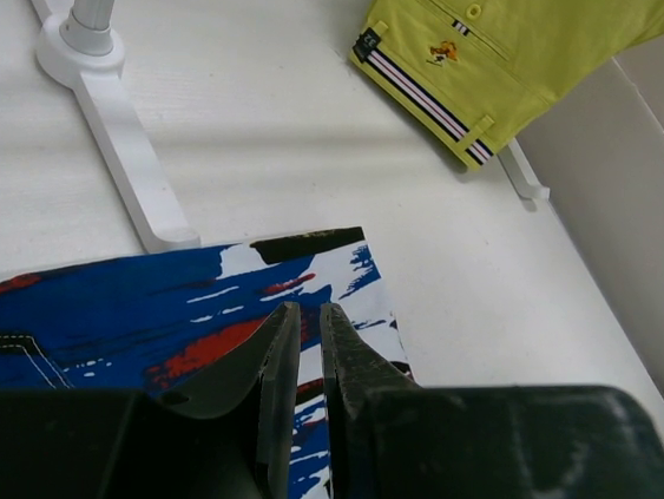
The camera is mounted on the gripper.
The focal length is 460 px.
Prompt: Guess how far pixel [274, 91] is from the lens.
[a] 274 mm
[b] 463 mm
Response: b

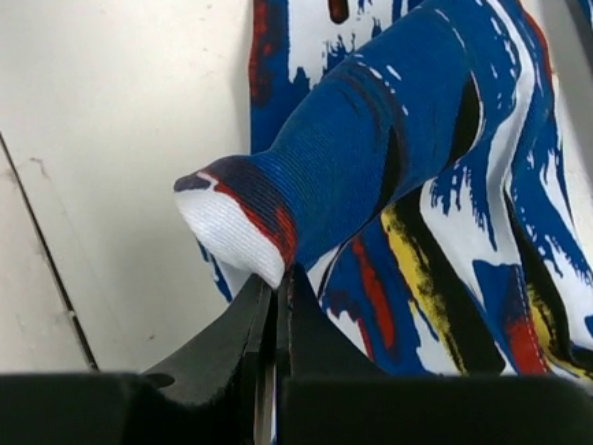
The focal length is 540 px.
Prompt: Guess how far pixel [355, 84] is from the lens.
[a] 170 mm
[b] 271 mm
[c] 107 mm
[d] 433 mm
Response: a

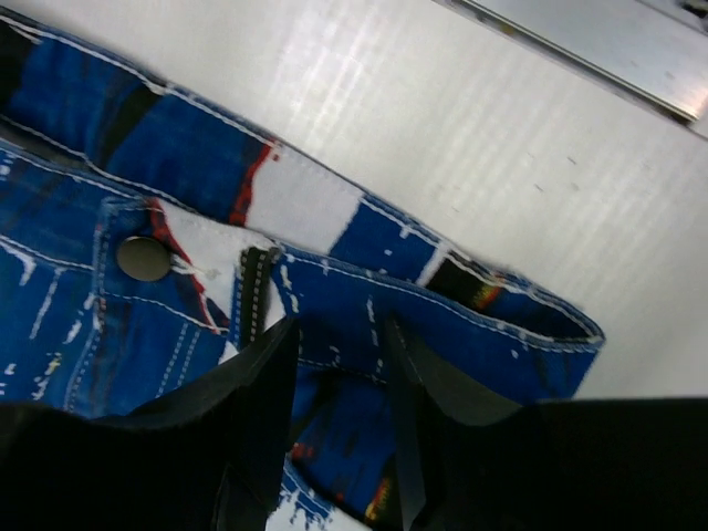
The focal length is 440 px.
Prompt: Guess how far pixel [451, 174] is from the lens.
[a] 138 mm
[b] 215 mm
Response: a

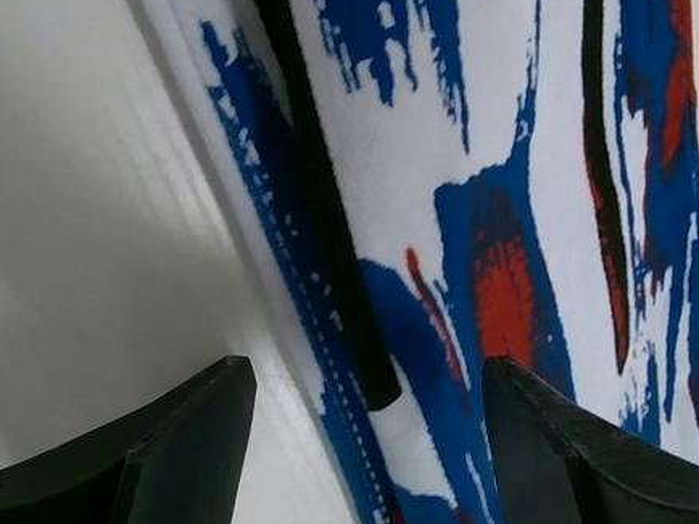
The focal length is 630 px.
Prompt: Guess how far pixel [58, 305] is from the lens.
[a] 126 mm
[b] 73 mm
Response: a

